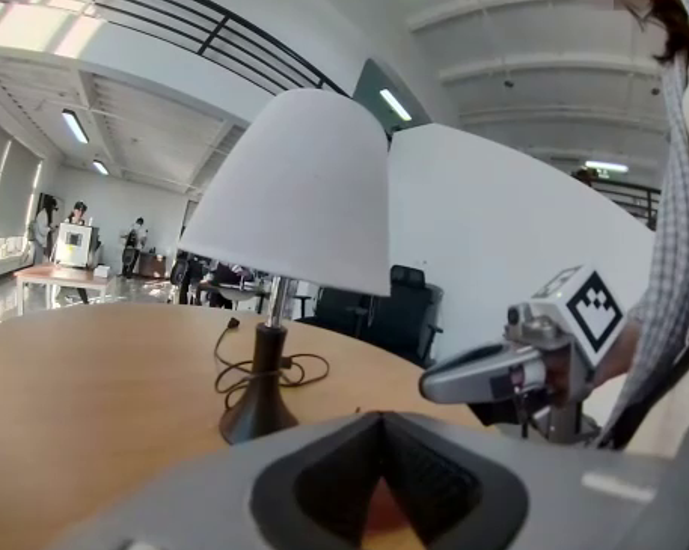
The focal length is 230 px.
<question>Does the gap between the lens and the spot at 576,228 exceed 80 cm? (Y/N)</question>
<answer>Y</answer>
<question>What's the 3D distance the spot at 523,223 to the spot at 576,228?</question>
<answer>around 55 cm</answer>
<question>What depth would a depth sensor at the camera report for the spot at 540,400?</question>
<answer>around 14 cm</answer>
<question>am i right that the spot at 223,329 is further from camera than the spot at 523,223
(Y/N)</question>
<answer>N</answer>
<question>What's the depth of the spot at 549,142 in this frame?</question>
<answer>around 343 cm</answer>
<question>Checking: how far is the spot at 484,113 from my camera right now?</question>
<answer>around 385 cm</answer>
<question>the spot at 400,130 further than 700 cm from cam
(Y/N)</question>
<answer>N</answer>
